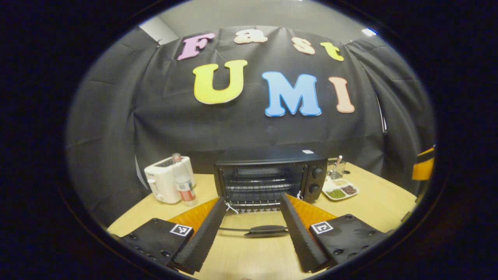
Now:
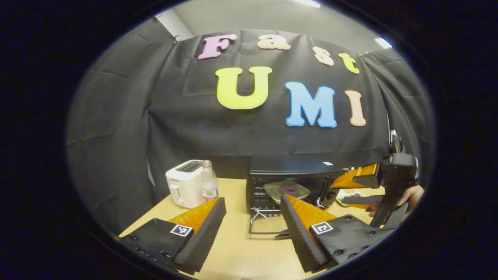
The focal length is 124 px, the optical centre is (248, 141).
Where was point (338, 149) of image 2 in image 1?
[325, 138]
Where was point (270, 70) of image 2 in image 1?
[245, 62]
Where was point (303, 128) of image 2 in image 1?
[284, 118]
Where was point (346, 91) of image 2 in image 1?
[330, 79]
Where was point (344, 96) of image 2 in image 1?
[327, 83]
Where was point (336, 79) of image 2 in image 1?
[318, 66]
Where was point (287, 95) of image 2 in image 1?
[264, 85]
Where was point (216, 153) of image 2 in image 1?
[197, 149]
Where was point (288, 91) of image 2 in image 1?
[266, 81]
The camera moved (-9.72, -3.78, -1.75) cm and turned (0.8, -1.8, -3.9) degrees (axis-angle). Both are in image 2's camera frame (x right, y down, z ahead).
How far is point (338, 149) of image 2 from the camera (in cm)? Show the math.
Same point in image 1: (325, 138)
Lens distortion: too large to triangulate
Depth by eye ≈ 68.8 cm
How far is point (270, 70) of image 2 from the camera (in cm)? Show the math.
Same point in image 1: (245, 62)
Lens distortion: too large to triangulate
Depth by eye ≈ 68.7 cm
